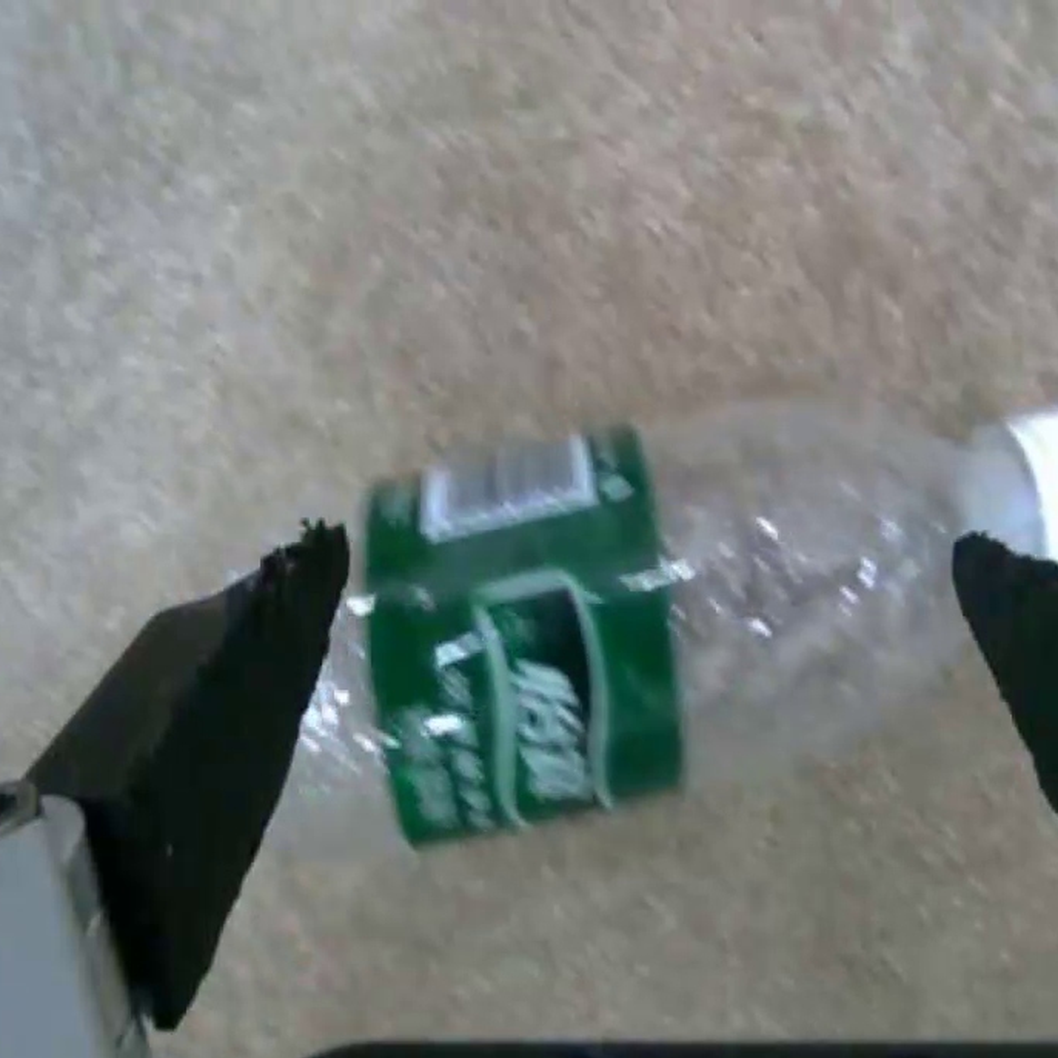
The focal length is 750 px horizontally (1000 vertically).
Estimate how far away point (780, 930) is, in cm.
18.7
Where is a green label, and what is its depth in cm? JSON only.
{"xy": [518, 626], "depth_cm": 12.8}
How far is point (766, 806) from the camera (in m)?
0.186
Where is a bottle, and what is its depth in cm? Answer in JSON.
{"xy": [606, 618], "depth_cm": 12.9}
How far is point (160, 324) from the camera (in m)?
0.193
